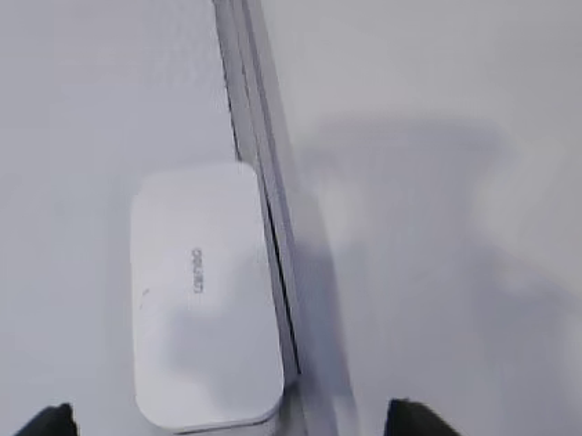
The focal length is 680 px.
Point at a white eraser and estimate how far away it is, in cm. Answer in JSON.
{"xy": [208, 367], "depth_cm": 26.1}
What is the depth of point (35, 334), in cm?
31.1
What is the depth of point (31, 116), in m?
0.376
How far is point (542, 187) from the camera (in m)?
0.323
